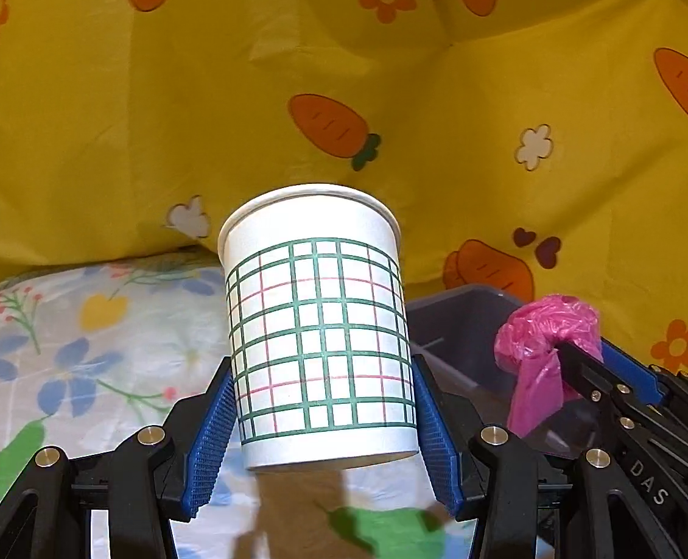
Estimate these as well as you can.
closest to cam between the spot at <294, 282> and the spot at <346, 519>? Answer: The spot at <294, 282>.
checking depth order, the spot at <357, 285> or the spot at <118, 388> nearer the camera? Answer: The spot at <357, 285>.
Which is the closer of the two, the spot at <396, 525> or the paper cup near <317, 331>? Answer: The paper cup near <317, 331>.
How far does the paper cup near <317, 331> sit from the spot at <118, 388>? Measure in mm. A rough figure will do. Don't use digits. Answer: Two hundred seventy-seven millimetres.
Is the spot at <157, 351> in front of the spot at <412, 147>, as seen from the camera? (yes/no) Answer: Yes.
